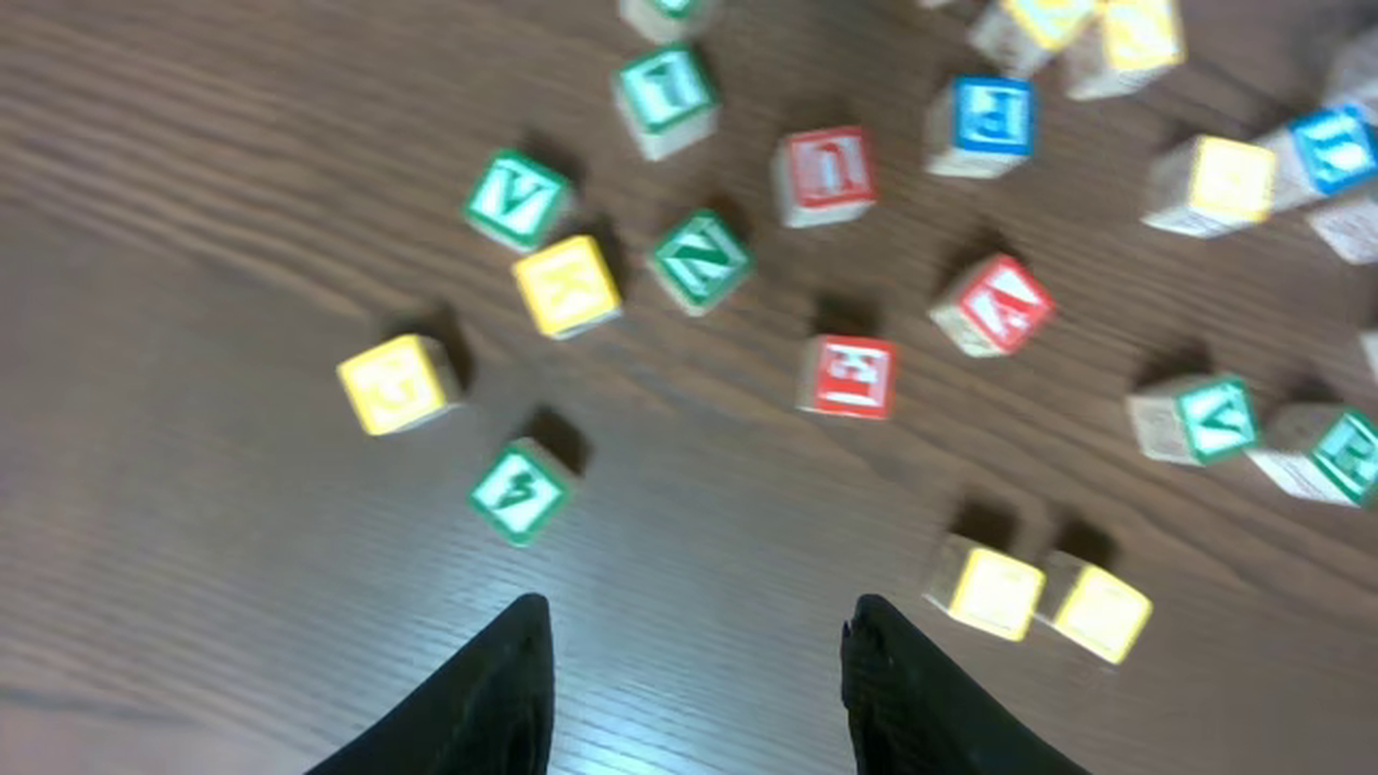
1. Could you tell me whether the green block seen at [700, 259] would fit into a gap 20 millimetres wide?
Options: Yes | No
No
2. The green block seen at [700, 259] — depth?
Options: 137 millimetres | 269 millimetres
269 millimetres
